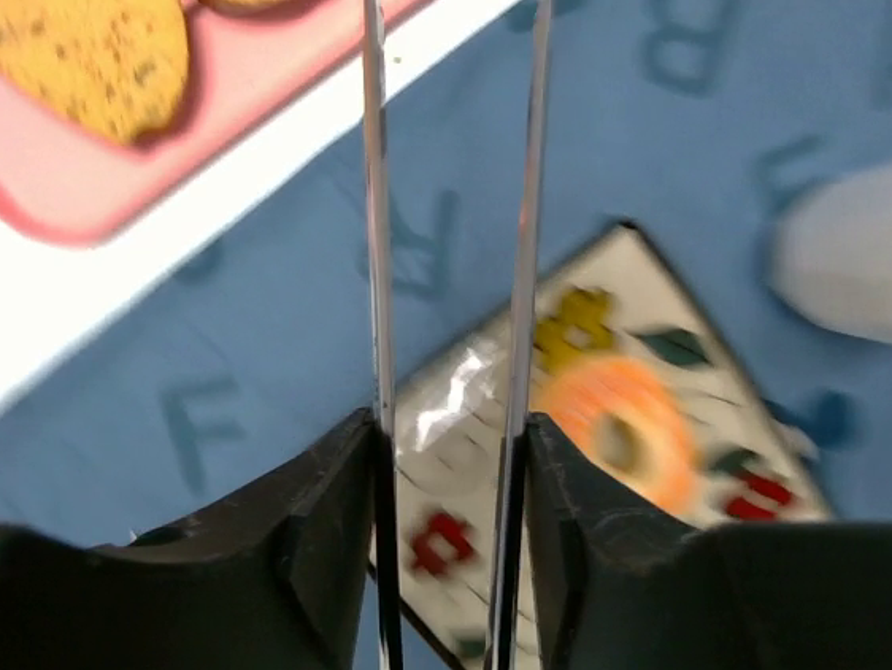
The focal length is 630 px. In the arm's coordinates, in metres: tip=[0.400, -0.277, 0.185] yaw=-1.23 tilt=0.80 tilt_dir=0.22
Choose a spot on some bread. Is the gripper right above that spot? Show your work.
Bread: at (92, 40)
Spot straight below the gripper: (425, 359)
Offset right in the image ≈ -0.141 m
Offset up in the image ≈ 0.139 m
Image right, in the arm's axes = (cos(yaw), sin(yaw)) = (cos(-1.23), sin(-1.23)) = (0.334, -0.942)
Image up, in the arm's axes = (-sin(yaw), cos(yaw)) = (0.942, 0.334)
Move = offset right × image right + offset up × image up = -0.141 × (0.334, -0.942) + 0.139 × (0.942, 0.334) = (0.084, 0.179) m
New position = tip + move = (0.400, -0.277) + (0.084, 0.179) = (0.484, -0.098) m
Distance to move = √(0.084² + 0.179²) = 0.198 m
Lined up (within 0.02 m)? 0.198 ≥ 0.02, so no
